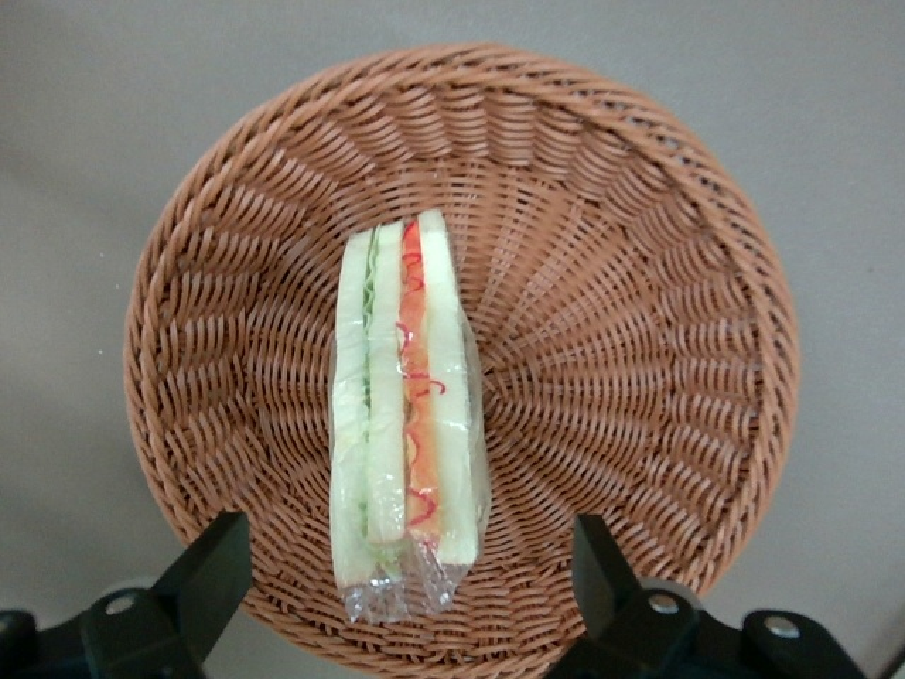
finger alignment to the basket at column 638, row 282 (centimetres) = right by 10.0; up by 6.6
the wrapped sandwich at column 405, row 412 up/down from approach axis (gripper frame) (centimetres) = up by 2.4
forward fingertip travel left to the wrapped sandwich at column 405, row 412 (centimetres) = 3.4
